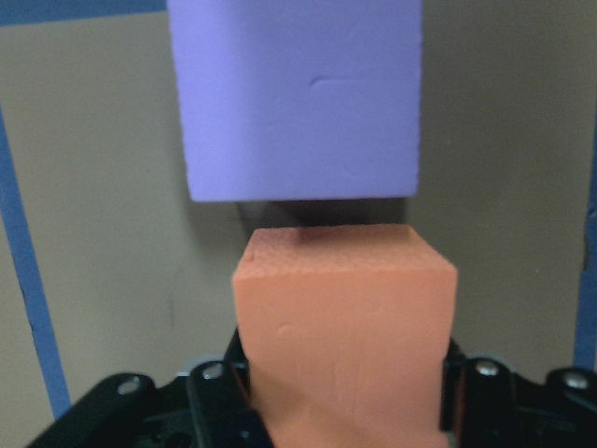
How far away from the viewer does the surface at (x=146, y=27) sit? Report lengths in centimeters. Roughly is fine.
16 centimeters
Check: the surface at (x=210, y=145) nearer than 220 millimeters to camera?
yep
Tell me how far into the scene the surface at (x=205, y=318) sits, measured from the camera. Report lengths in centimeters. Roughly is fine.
19 centimeters
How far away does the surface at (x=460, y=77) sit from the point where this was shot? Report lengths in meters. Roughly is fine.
0.17 meters
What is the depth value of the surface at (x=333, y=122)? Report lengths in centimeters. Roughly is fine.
11 centimeters
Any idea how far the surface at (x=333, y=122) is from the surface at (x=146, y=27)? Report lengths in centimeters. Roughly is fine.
10 centimeters
